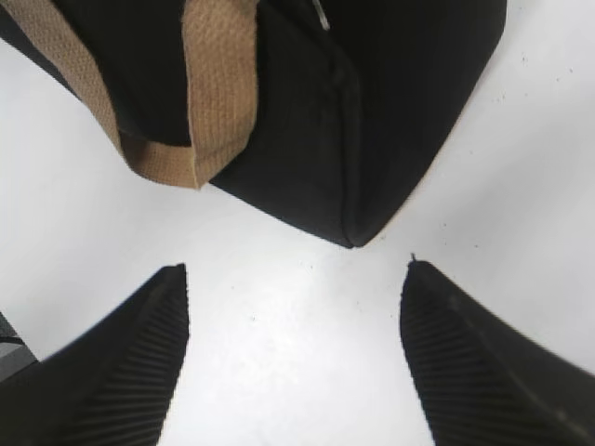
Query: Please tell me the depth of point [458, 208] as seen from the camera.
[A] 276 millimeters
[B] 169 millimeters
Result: A
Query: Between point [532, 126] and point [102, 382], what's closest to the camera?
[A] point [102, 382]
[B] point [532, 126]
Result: A
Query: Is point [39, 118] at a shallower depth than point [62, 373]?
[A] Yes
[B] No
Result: B
